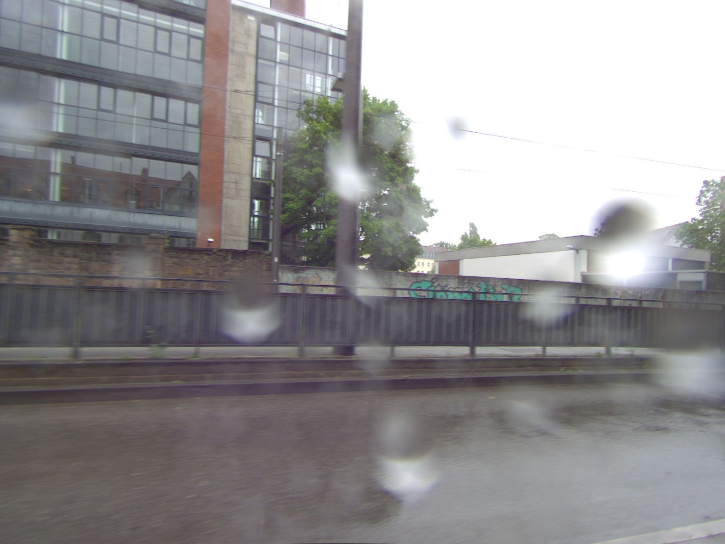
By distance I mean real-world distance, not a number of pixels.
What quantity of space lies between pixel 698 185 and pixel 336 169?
5949 cm

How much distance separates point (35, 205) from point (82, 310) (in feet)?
58.2

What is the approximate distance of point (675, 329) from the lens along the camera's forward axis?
8.88m

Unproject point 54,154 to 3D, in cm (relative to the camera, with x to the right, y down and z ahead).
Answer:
(-1380, -503, 1942)

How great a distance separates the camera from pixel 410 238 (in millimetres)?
23832

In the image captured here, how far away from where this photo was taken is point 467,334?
7319mm

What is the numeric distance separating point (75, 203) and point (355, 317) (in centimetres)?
1873

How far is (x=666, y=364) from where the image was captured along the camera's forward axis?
7965 mm

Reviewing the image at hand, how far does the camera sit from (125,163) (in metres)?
24.6

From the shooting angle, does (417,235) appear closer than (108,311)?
No

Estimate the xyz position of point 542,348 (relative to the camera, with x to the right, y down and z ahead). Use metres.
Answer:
(3.02, 1.24, 7.66)

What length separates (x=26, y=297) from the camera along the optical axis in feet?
17.0

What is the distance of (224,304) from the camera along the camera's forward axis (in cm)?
600

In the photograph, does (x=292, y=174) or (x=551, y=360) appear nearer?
(x=551, y=360)

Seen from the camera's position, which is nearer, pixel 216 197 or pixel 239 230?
pixel 216 197

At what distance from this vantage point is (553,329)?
794 centimetres

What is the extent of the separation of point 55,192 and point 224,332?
18060mm

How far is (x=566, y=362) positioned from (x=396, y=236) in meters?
16.2

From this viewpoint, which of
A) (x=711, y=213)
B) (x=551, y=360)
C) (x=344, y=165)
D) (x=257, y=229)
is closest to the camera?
(x=344, y=165)

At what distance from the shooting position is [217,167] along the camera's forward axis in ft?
73.8

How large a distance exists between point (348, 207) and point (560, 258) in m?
25.5

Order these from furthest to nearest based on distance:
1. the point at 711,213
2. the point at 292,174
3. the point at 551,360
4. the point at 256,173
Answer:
the point at 711,213 → the point at 256,173 → the point at 292,174 → the point at 551,360

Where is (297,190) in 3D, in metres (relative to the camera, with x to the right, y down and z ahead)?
(-3.27, -3.90, 22.25)
